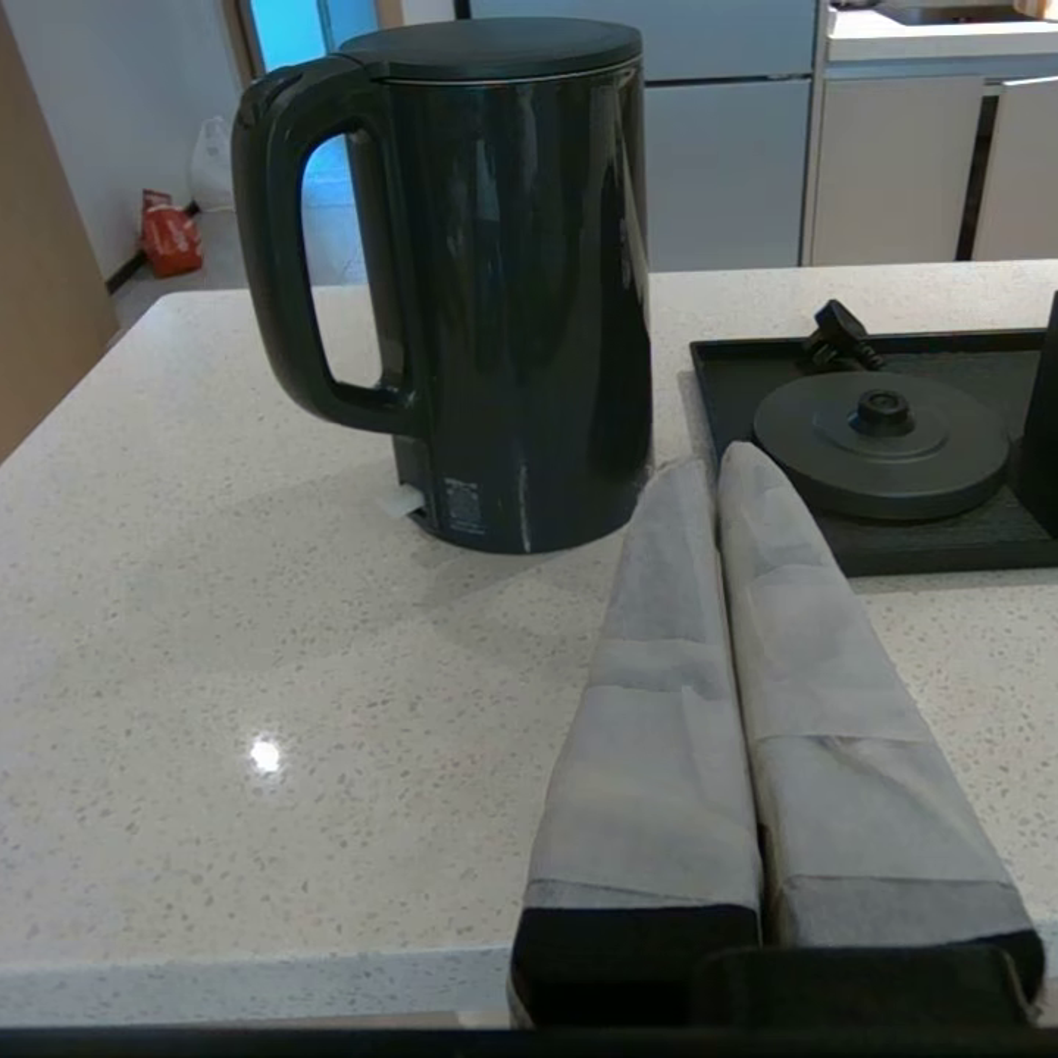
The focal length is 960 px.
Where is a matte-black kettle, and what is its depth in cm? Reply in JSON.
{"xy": [482, 108], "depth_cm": 36.3}
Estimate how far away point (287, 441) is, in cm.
57.9
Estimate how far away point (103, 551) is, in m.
0.493
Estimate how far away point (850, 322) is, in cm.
62.1
